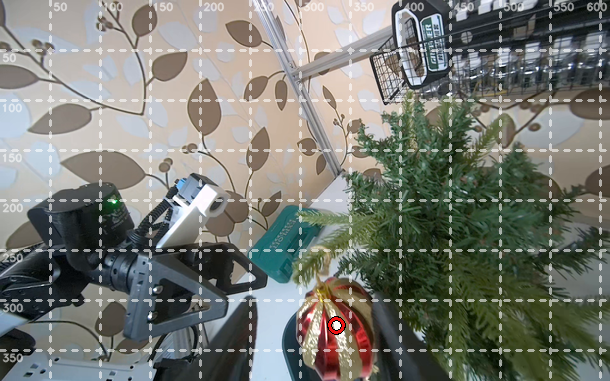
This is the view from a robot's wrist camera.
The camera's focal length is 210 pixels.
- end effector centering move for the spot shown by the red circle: right: 1.7 centimeters, down: 4.7 centimeters
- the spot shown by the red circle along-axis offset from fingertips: 2.3 centimeters
